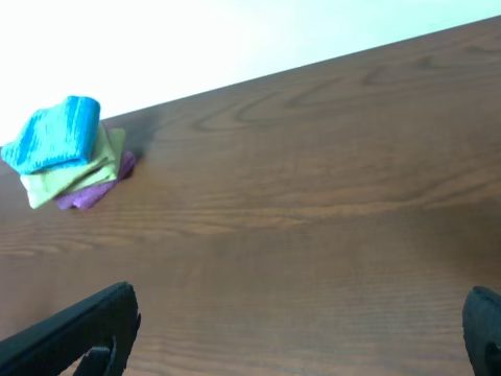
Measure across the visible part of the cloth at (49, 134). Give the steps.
True span: about 15.0 cm
Edges: (12, 141), (97, 127)
Span in the image = sqrt((97 - 12)^2 + (141 - 127)^2) = 86 px
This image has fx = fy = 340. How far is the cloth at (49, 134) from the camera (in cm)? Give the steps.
Distance = focal length * true span / span in the image = 340 * 15.0 / 86 = 59.3 cm
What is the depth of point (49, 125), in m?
0.567
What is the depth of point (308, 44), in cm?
63.8
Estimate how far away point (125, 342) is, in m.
0.091
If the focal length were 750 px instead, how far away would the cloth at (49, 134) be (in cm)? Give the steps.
Distance = focal length * true span / span in the image = 750 * 15.0 / 86 = 130.8 cm
